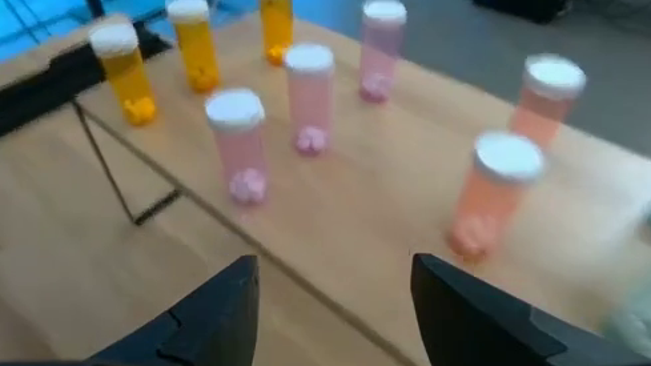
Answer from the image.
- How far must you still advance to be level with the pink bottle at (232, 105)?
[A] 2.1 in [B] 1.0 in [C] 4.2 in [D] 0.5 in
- C
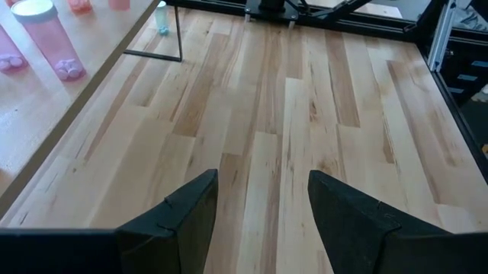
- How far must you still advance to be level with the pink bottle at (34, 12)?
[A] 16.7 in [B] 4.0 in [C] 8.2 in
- B
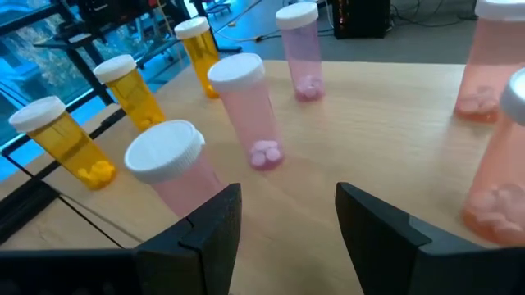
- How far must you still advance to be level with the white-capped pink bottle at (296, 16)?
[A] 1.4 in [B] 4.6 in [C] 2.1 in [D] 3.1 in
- D
